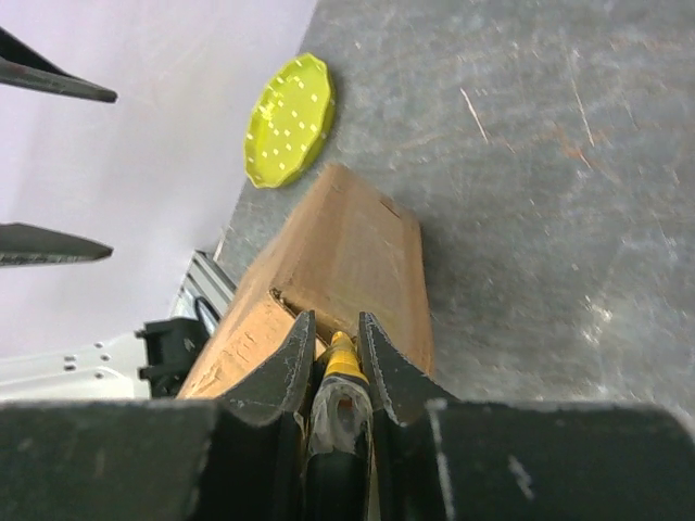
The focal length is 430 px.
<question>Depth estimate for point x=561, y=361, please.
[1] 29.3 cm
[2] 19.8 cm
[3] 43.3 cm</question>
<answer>[1] 29.3 cm</answer>
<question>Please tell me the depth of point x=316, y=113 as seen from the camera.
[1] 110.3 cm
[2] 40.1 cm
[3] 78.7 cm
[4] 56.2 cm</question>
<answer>[4] 56.2 cm</answer>
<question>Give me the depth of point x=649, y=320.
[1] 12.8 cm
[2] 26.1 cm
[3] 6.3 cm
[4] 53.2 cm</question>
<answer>[2] 26.1 cm</answer>
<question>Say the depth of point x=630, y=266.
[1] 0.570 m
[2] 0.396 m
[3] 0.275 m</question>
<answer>[3] 0.275 m</answer>
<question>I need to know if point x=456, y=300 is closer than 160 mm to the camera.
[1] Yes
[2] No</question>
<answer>[2] No</answer>
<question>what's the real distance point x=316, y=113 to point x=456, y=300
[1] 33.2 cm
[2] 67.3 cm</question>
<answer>[1] 33.2 cm</answer>
